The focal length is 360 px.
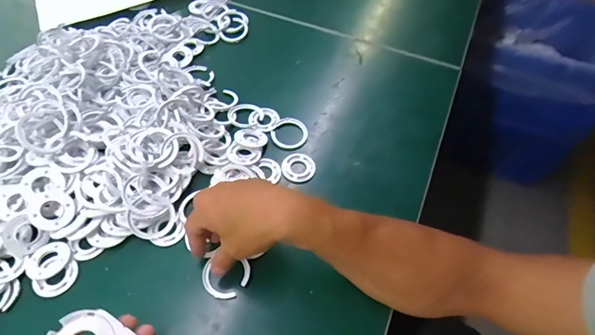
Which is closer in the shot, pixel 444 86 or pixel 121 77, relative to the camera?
pixel 121 77

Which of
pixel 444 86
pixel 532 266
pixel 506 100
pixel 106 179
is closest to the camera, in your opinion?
pixel 532 266

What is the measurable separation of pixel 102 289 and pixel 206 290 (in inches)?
4.40

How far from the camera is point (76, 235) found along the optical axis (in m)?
0.405

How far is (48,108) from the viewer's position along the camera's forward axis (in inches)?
16.80

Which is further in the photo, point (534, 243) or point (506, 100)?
point (534, 243)

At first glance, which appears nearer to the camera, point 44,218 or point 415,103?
point 44,218

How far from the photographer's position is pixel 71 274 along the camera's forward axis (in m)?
0.391

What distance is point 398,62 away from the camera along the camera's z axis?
581 mm

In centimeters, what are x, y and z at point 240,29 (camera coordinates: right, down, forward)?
(-10.0, -24.3, 63.2)

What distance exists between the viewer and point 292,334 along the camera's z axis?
0.371 metres

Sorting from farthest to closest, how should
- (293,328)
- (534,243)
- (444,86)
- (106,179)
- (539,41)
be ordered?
1. (534,243)
2. (539,41)
3. (444,86)
4. (106,179)
5. (293,328)

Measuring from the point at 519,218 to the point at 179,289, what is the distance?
1.629 metres

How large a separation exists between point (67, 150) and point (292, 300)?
32.1 cm

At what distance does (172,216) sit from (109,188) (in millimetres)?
78

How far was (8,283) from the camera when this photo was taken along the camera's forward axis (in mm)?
381

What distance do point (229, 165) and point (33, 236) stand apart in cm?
23.4

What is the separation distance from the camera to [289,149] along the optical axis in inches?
19.66

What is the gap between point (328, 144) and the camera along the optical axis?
1.700 feet

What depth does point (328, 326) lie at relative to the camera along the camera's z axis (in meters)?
0.374

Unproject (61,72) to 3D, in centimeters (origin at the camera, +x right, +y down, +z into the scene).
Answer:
(-31.6, -12.7, 48.0)

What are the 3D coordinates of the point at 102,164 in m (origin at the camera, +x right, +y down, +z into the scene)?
(-0.232, -0.004, 0.428)

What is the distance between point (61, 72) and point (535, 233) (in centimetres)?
184.5
